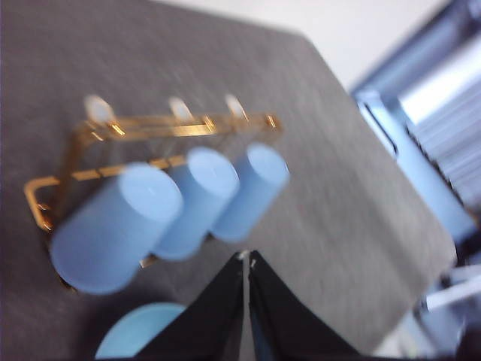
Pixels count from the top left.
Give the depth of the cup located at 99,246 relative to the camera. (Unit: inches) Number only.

11.1

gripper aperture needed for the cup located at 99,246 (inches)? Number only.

2.7

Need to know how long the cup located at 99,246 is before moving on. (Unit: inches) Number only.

5.1

